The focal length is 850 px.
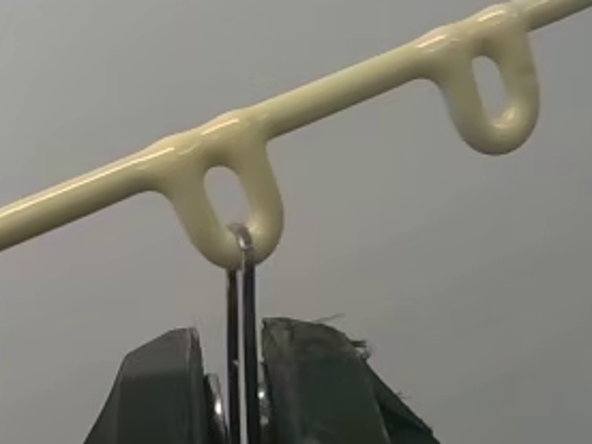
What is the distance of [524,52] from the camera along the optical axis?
117 millimetres

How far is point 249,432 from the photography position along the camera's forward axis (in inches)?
3.44

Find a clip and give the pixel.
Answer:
(241, 419)

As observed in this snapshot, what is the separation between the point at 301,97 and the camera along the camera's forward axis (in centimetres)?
10.3

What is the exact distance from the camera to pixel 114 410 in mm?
81

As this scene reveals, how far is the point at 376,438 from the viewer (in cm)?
7.5
